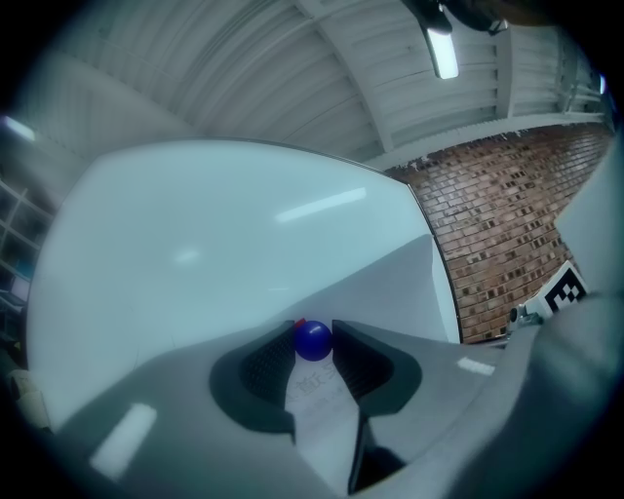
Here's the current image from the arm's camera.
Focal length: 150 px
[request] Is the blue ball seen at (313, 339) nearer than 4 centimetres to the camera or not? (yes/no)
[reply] No.
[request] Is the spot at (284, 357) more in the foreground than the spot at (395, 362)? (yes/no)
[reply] No.
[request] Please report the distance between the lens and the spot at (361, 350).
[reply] 6.3 centimetres.
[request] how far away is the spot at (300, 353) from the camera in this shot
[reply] 9.4 centimetres.
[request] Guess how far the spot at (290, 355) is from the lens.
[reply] 8.8 centimetres.
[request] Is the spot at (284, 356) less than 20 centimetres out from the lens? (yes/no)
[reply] Yes.
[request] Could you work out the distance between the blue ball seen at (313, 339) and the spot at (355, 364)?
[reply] 3.6 centimetres.
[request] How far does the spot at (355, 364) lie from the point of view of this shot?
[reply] 6.7 centimetres.
